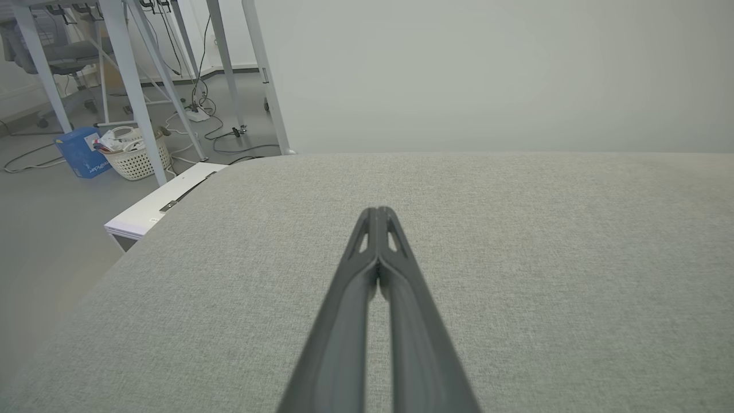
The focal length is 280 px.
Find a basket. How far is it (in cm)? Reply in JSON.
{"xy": [131, 162], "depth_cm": 120.6}
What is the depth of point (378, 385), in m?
0.191
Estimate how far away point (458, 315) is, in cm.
22.3
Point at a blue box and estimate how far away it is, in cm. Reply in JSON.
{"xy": [75, 142], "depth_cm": 123.2}
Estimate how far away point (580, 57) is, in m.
0.539
